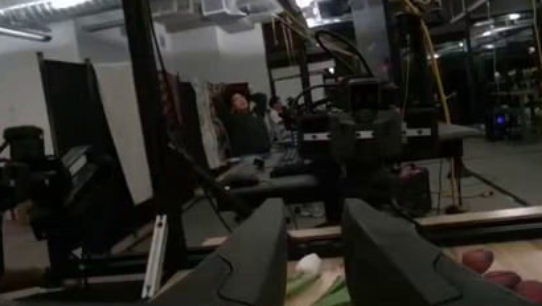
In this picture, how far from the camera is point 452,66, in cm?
531.6 cm
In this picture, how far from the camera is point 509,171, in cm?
425.5 cm
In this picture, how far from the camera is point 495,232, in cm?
71.2 cm
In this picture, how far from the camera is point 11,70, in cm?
476.8 cm
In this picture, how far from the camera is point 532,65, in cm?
507.2 cm
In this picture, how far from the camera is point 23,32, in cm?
478.5 cm
